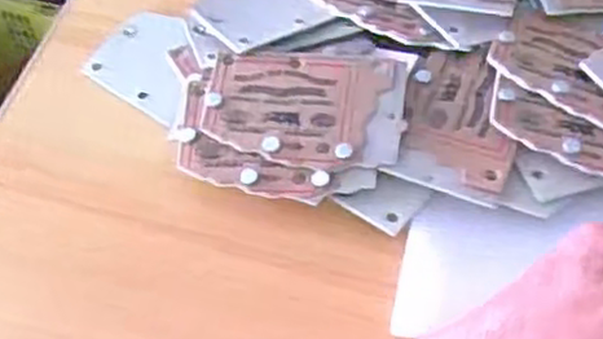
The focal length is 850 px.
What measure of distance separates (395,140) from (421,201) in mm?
28

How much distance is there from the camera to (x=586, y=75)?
0.356 meters

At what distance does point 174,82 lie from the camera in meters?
0.392

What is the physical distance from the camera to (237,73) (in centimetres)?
37.4

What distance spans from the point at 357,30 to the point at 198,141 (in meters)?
0.093

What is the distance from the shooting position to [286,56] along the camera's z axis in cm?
37.5

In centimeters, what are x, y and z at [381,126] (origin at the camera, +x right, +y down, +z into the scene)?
(3.3, -1.8, 35.4)

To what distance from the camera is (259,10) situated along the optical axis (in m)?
0.395

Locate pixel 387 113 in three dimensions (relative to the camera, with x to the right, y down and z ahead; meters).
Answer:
(0.036, -0.024, 0.357)

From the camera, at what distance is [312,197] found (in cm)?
35.0

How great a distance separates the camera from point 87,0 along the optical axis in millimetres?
434

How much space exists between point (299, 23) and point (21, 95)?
136 mm

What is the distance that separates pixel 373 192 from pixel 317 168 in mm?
25

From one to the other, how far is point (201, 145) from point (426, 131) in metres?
0.096

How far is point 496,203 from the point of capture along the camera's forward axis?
340mm

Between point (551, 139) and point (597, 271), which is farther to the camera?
point (551, 139)

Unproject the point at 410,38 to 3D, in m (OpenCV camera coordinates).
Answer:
(0.049, -0.059, 0.378)

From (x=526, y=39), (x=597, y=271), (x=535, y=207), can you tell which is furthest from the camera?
(x=526, y=39)

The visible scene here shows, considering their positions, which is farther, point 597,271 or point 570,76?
point 570,76

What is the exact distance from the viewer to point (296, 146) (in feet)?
1.152

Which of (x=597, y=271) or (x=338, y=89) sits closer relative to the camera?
(x=597, y=271)

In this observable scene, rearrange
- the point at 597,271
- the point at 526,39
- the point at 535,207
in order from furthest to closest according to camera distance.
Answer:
the point at 526,39, the point at 535,207, the point at 597,271

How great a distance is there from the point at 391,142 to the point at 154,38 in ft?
0.436
